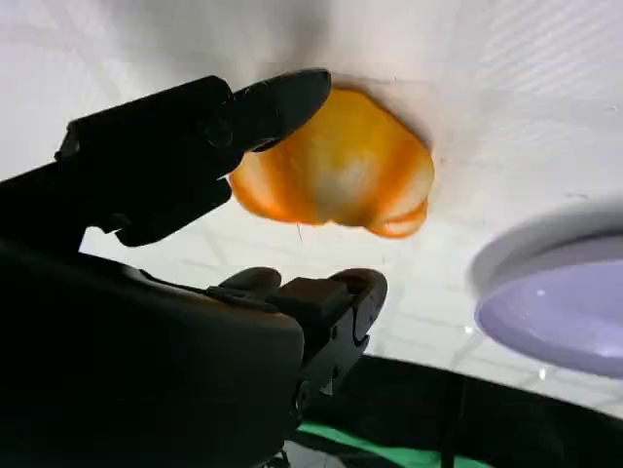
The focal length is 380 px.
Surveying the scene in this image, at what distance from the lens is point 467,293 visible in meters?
0.297

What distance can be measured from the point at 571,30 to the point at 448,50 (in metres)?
0.038

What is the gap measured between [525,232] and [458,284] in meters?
0.084

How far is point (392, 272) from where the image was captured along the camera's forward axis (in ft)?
0.992

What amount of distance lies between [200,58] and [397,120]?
96 mm

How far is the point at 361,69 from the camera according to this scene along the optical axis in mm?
156

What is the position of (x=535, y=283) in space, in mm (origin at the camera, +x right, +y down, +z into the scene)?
(147, 30, 247)

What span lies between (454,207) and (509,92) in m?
0.078

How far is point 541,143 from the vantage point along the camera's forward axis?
0.160m

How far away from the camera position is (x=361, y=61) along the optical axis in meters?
0.153

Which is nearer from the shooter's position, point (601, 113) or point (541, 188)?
point (601, 113)

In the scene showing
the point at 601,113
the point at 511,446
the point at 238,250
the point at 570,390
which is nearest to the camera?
the point at 601,113

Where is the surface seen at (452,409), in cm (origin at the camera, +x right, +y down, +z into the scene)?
(28.8, 35.3, 77.7)

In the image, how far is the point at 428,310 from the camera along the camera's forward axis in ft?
1.134

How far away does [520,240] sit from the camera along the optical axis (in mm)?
219

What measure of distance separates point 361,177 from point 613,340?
0.256 metres

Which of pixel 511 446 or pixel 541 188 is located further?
pixel 511 446

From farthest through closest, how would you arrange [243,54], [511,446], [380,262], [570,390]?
[511,446]
[570,390]
[380,262]
[243,54]

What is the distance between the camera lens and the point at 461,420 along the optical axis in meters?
0.762

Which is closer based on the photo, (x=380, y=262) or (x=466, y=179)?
(x=466, y=179)

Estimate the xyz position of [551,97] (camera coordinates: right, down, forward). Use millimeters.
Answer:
(90, -53, 142)

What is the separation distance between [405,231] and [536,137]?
7.1 centimetres

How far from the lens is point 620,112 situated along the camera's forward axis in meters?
0.139
